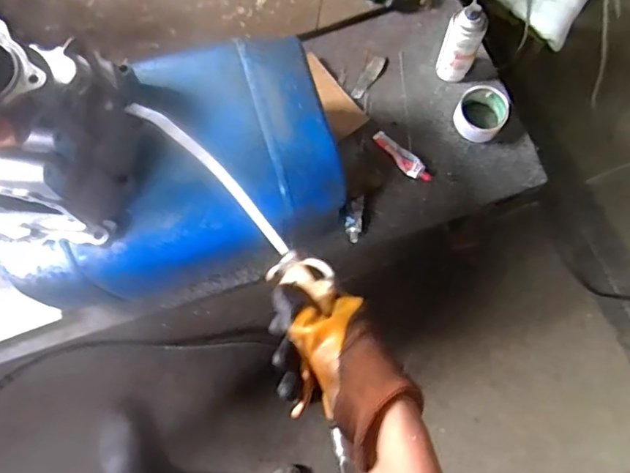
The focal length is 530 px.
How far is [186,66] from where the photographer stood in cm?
70.7

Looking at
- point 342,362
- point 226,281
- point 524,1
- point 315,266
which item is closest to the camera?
point 342,362

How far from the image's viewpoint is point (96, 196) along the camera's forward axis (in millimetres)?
602

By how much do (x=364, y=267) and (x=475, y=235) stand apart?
0.287 metres

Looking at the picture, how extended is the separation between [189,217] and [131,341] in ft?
2.273

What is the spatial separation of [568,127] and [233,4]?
97.8 centimetres

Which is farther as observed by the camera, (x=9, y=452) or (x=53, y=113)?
(x=9, y=452)

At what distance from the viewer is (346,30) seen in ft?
3.297

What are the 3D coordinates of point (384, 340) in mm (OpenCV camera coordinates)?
(178, 268, 1351)

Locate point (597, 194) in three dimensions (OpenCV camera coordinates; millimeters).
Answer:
(732, -109, 1366)

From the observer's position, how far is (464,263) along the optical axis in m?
1.312

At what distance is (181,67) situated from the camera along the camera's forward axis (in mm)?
707

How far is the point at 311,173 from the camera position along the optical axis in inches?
26.18

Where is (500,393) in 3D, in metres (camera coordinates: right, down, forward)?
(0.438, 0.371, 1.246)

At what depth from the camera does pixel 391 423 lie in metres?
0.355

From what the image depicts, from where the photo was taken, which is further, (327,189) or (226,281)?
(226,281)

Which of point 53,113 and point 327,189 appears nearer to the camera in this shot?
point 53,113

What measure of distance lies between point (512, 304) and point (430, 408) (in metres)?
0.323

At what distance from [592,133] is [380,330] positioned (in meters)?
0.772

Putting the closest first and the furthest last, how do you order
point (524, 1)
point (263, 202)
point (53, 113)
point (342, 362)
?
point (342, 362) < point (53, 113) < point (263, 202) < point (524, 1)

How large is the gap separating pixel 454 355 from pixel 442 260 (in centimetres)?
23.6

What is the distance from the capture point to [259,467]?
1210 millimetres

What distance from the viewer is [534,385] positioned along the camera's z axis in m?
1.238
